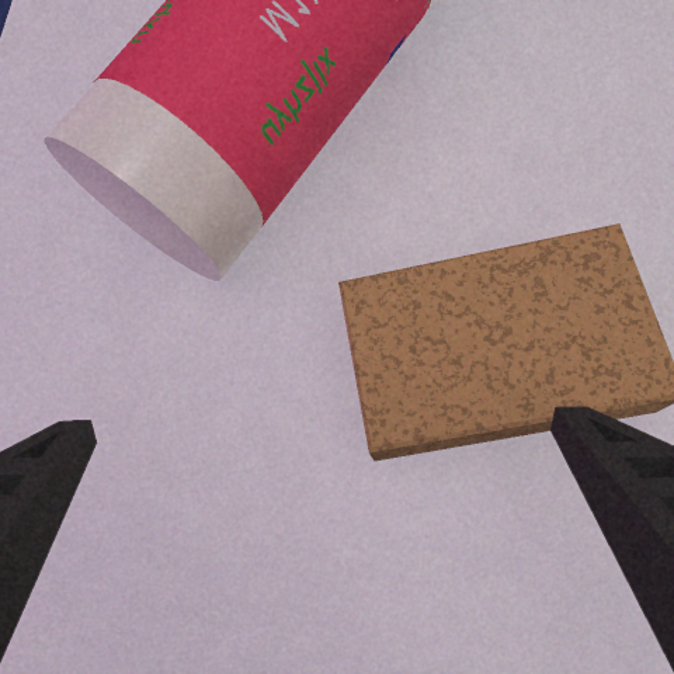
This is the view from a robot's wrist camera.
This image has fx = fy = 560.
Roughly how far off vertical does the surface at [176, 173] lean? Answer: roughly 48°
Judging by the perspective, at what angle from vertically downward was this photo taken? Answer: roughly 20°
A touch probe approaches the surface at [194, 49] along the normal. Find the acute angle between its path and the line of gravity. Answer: roughly 12°
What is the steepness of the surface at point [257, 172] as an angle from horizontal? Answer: roughly 73°
